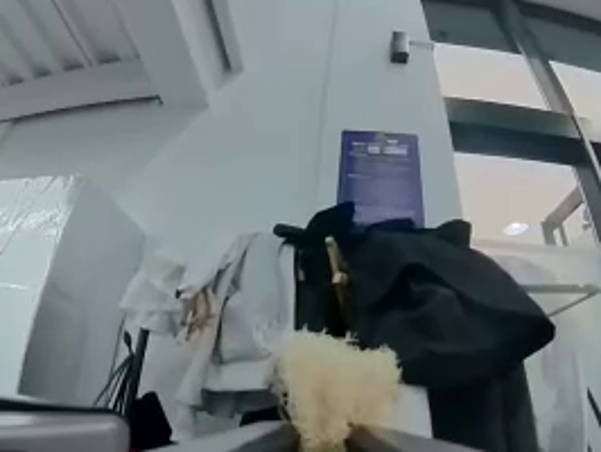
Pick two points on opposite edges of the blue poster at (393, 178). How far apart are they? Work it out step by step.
Physical span: about 29.9 cm
Endpoints: (341, 175), (422, 181)
Apparent span = sqrt((422 - 341)^2 + (181 - 175)^2) = 81 px
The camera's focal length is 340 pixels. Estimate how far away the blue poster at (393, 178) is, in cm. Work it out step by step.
Depth = focal length * physical span / apparent span = 340 * 29.9 / 81 = 125.5 cm
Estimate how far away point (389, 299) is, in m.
0.541
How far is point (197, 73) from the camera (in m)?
1.291
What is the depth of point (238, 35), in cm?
140.2
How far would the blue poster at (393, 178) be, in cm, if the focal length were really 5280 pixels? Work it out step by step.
Depth = focal length * physical span / apparent span = 5280 * 29.9 / 81 = 1949.0 cm
